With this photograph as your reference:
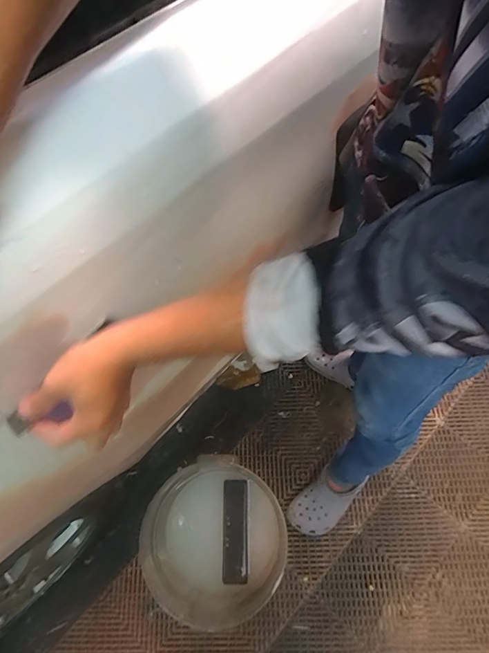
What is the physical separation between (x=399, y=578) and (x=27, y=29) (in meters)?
1.283

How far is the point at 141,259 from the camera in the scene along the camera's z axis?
41.0 cm

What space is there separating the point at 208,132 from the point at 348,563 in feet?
3.696

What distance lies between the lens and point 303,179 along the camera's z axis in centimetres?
55.4

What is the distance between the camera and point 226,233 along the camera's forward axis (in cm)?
49.1

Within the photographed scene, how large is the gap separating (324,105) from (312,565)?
1.092 m

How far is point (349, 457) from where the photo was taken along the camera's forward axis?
94.0 cm

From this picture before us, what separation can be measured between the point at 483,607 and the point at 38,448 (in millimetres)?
1176

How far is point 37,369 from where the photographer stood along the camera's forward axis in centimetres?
39.5

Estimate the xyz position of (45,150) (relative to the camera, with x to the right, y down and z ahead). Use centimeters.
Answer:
(-15.8, -14.0, 30.7)

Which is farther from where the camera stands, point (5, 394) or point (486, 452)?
point (486, 452)

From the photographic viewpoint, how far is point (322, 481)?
1069 mm

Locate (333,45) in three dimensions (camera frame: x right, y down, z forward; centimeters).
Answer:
(10.0, -31.8, 43.7)

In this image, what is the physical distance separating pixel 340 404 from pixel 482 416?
0.445m

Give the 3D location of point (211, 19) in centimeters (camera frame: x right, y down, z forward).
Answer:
(-3.1, -28.6, 35.9)

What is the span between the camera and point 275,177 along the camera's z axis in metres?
0.500

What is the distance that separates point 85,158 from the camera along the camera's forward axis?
1.064ft

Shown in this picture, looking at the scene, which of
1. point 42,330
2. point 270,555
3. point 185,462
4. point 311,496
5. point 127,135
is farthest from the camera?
point 185,462

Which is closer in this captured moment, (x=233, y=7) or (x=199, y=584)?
(x=233, y=7)

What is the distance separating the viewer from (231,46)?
373 millimetres

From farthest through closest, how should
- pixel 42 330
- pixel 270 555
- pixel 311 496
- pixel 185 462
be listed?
pixel 185 462 > pixel 311 496 > pixel 270 555 > pixel 42 330

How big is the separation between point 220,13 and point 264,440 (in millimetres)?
1043

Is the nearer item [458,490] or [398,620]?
[398,620]
